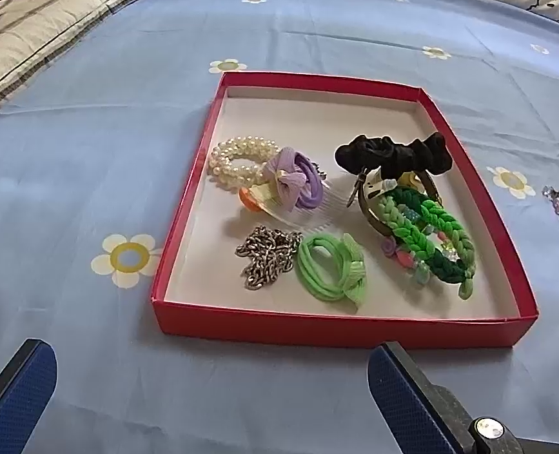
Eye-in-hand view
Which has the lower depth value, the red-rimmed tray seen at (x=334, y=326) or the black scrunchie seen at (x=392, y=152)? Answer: red-rimmed tray
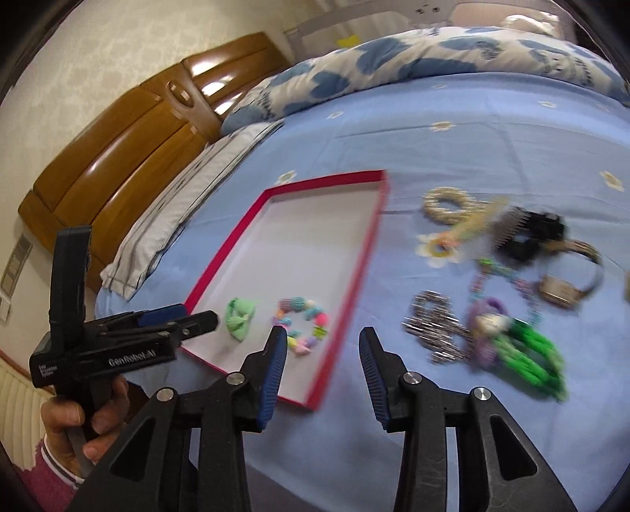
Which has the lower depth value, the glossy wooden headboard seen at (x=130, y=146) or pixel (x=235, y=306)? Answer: pixel (x=235, y=306)
